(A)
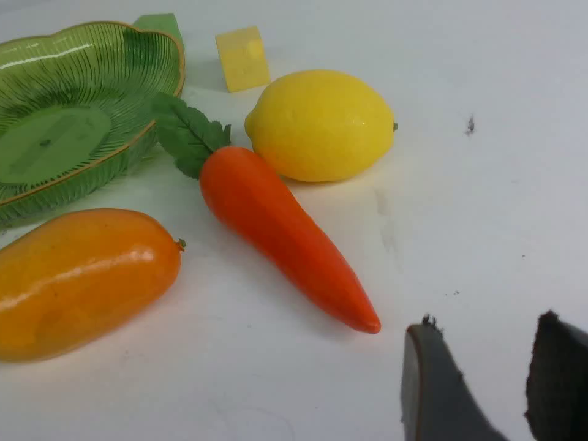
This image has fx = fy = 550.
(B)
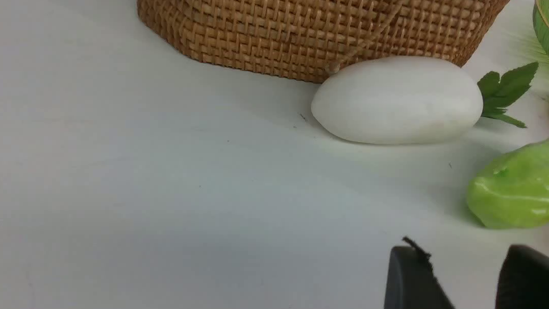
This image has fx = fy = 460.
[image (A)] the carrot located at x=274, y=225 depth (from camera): 27.4 cm
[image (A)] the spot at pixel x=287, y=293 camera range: 28.5 cm
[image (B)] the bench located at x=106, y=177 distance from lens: 23.2 cm
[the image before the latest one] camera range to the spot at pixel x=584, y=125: 34.7 cm
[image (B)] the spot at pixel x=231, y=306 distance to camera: 20.6 cm
